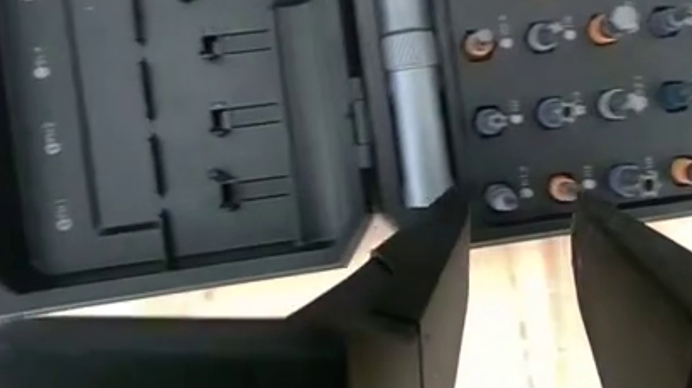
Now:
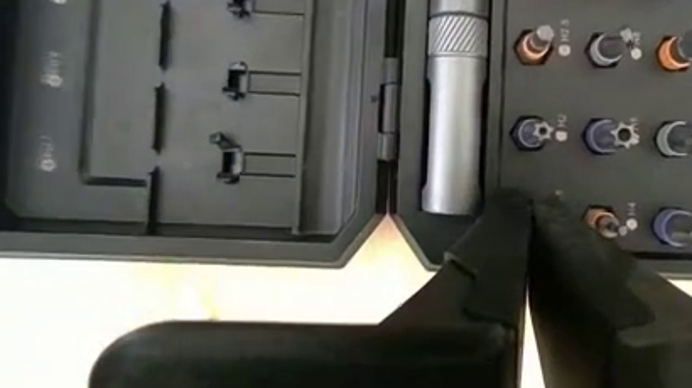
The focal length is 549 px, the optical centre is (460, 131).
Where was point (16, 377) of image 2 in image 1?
hidden
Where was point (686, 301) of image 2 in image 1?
on the gripper
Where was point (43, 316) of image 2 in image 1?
hidden
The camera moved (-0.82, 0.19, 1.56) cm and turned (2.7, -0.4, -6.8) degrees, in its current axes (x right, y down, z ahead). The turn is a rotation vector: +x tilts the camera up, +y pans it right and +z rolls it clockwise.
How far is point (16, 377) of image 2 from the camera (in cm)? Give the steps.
In image 1: hidden, so can't triangulate
Estimated depth ≈ 11.9 cm
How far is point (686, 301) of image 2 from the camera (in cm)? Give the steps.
In image 1: it moves with the camera, so can't triangulate
Estimated depth ≈ 6.4 cm
